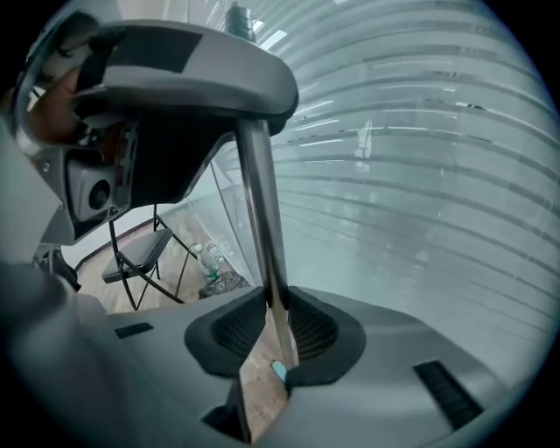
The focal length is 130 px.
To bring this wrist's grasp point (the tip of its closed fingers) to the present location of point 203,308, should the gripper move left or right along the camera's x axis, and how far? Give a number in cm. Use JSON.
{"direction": "left", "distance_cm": 3.7}

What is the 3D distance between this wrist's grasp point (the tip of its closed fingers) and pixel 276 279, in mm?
19

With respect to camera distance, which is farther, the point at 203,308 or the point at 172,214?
the point at 172,214

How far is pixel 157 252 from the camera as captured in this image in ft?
1.71

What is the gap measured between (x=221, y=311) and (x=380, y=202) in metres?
0.15

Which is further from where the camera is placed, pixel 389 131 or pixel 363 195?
pixel 363 195

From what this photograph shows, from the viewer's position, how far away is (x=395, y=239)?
108mm

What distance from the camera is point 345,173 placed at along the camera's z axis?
0.12 m

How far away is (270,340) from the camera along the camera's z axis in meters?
0.45

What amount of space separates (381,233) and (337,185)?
0.07m

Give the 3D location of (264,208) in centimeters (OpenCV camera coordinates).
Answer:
(-0.8, -0.8, 7.5)

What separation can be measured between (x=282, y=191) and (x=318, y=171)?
0.08 m

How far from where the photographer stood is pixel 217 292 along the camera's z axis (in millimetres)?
591

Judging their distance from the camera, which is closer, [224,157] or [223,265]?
[224,157]

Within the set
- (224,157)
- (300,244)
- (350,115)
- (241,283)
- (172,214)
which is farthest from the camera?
(172,214)

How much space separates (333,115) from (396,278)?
0.628ft

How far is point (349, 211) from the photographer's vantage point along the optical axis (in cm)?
14.0

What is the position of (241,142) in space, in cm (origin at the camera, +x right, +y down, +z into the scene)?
(-2.0, -4.2, 6.2)

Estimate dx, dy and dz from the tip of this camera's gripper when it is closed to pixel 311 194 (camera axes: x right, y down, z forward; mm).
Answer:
(51, -90, 65)

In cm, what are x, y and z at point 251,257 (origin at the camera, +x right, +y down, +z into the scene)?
(-10.4, 13.5, 48.4)

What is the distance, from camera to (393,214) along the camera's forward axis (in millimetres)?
103

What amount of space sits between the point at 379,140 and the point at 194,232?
1867mm

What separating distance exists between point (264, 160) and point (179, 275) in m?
1.23

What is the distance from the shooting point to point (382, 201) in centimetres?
10.7

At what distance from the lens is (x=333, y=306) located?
0.07 meters

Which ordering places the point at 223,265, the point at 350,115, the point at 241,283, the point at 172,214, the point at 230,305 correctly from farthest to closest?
the point at 172,214
the point at 223,265
the point at 241,283
the point at 350,115
the point at 230,305

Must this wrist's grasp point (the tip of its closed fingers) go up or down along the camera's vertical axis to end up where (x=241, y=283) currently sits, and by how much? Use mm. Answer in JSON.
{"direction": "down", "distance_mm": 271}
